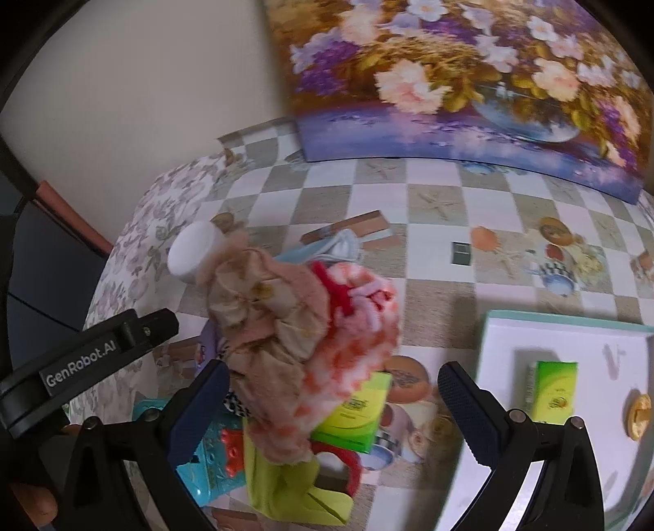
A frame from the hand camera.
Question: Estimate the camera's range to pixel (352, 220). [centimeters] Number only.
Answer: 26.6

Question: What's the depth of pixel (283, 441) in this frame? [centimeters] Number only.
Answer: 12.2

Question: which of pixel (417, 253) and pixel (357, 324) does the camera see from farther away
Answer: pixel (417, 253)

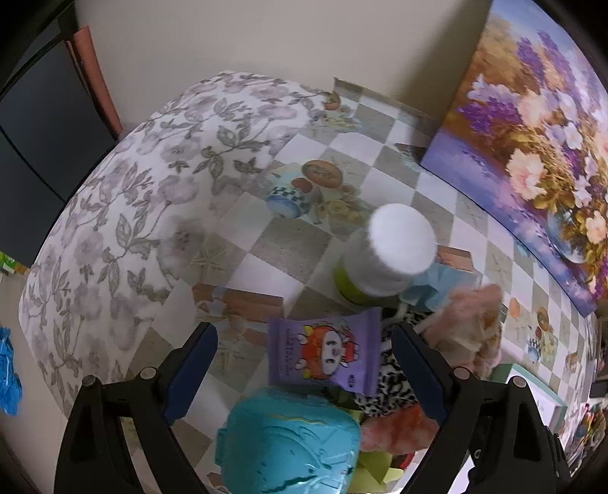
Question: Estimate the camera's range to pixel (213, 434). [centimeters] Number only.
Answer: 16.7

Question: What's the depth of pixel (442, 285) in this frame? [centimeters] Number only.
Answer: 17.2

Question: which of pixel (309, 214) and pixel (448, 308) does the camera see from farther away
Answer: pixel (309, 214)

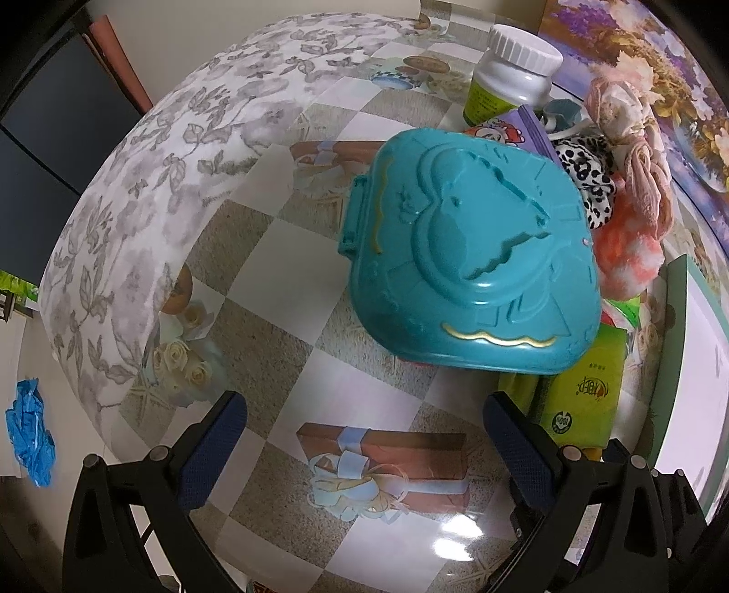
Question: Estimate the camera's range to pixel (198, 137). [centimeters] Number only.
Answer: 20.7

Question: What's the depth of pixel (157, 362) in this frame? [centimeters] Number only.
Answer: 15.5

Question: which of pixel (330, 540) and pixel (291, 174) does the camera see from farther away
Answer: pixel (291, 174)

